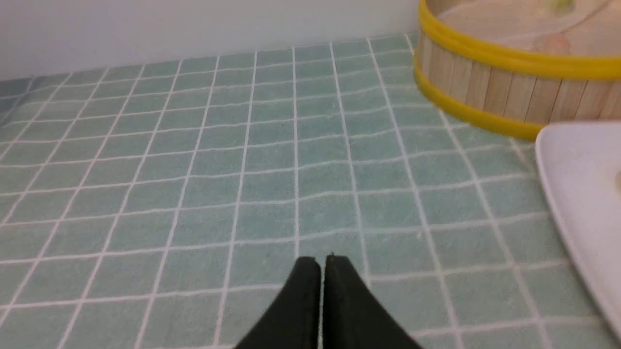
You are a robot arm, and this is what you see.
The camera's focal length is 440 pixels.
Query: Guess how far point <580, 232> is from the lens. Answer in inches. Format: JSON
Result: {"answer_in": 11.7}
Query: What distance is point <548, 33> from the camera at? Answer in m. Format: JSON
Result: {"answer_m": 0.465}
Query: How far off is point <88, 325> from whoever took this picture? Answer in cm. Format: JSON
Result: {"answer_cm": 27.6}
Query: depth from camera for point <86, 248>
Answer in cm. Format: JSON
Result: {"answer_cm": 32.7}
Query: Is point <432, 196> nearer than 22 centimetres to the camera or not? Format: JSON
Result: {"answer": false}
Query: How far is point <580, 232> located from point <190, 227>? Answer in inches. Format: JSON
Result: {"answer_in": 10.9}
